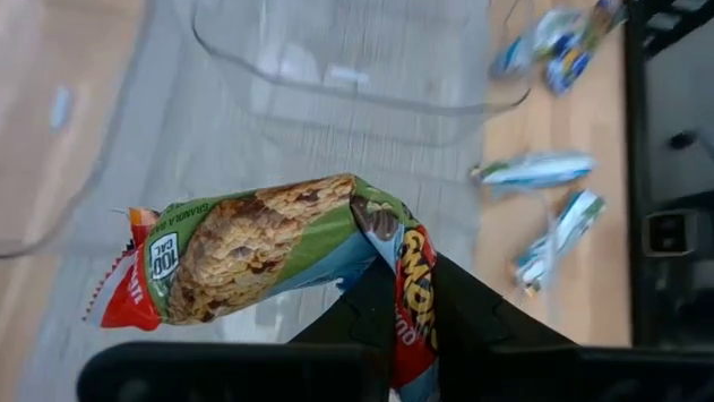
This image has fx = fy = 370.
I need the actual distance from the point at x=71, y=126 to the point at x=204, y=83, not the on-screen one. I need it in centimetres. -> 11.5 centimetres.
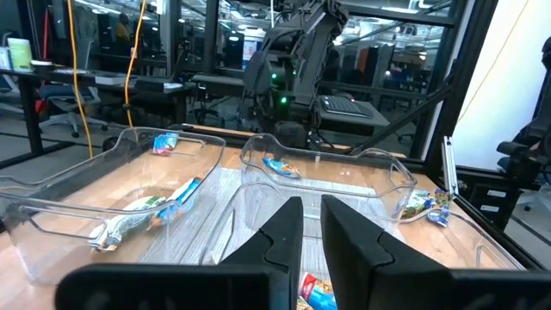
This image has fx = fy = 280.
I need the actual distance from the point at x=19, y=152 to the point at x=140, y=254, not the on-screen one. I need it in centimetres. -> 319.3 centimetres.
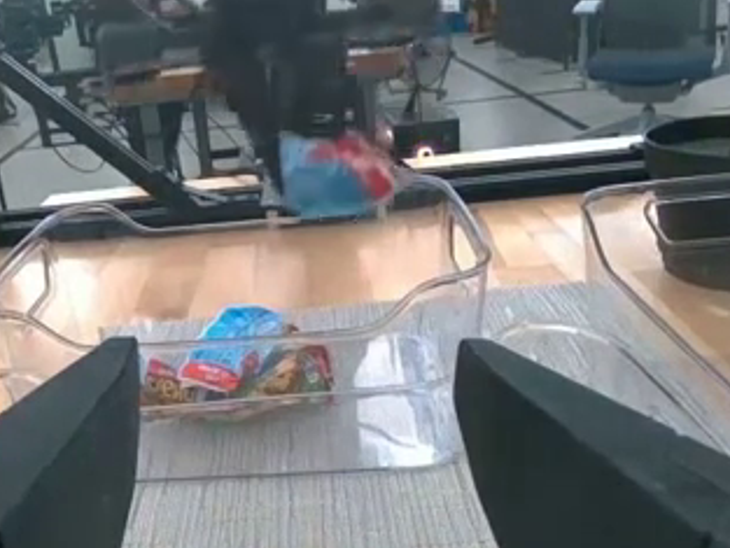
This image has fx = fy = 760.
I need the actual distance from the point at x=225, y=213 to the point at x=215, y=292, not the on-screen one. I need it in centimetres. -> 17.5 centimetres.
